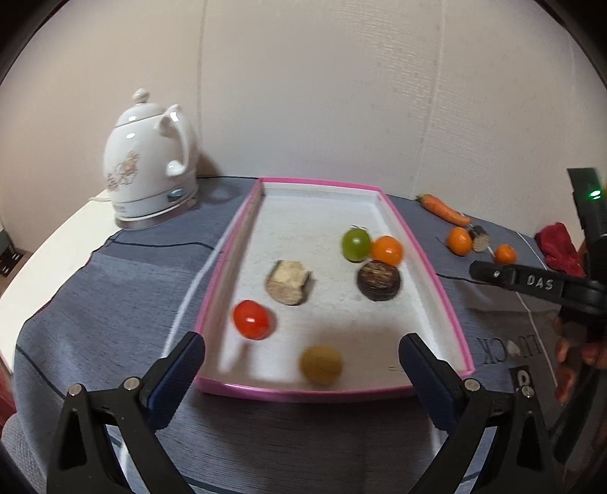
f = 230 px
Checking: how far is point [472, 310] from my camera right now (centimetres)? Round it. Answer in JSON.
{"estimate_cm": 20}

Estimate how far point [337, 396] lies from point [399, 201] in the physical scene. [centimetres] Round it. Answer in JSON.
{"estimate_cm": 36}

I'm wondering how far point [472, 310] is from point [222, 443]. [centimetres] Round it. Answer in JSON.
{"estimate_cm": 26}

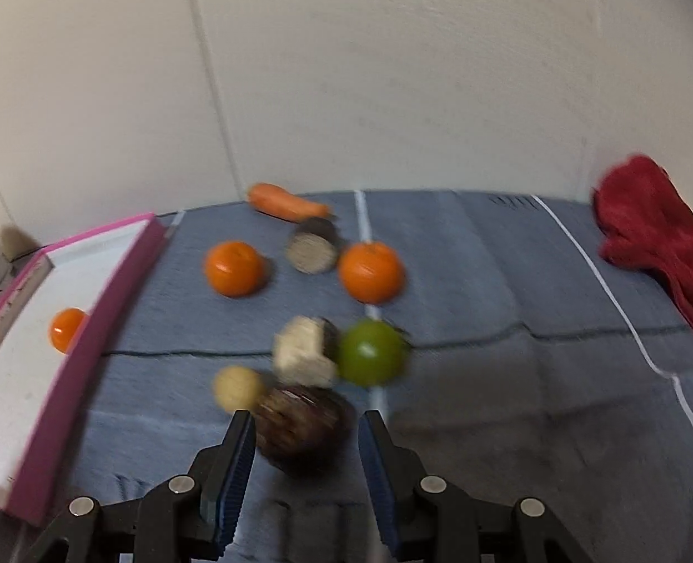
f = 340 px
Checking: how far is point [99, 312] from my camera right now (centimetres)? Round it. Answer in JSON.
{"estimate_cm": 20}

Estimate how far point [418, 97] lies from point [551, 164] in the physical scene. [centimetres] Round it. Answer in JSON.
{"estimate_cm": 17}

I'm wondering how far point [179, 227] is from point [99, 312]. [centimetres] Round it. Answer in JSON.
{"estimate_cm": 15}

